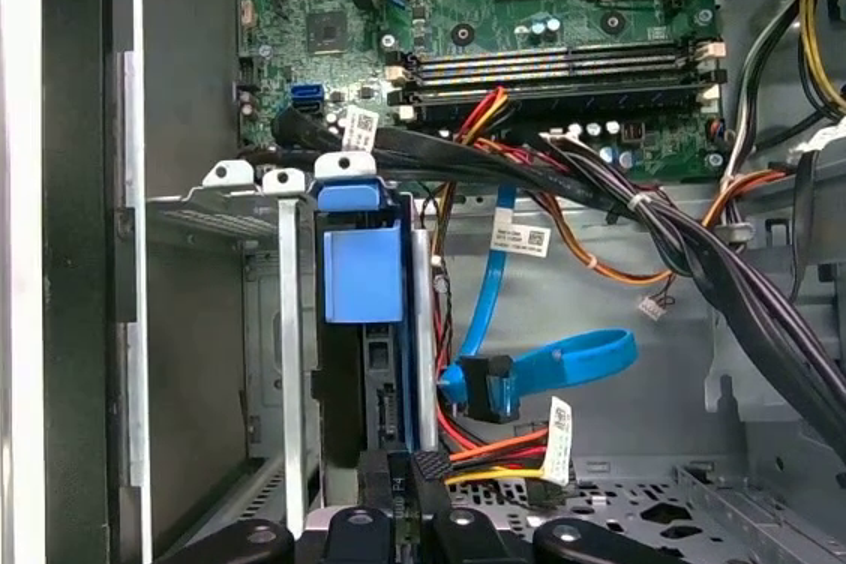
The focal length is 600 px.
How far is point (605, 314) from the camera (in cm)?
30.7
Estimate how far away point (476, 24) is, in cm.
30.7
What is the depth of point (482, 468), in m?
0.169
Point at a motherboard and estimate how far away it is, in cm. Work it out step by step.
Position in the image: (398, 0)
Endpoints: (240, 33), (717, 33)
Apparent size = 717 - 240 = 477 px
Physical size ~ 24.4 cm
Distance = focal length * physical size / apparent size = 600 * 24.4 / 477 = 30.7 cm
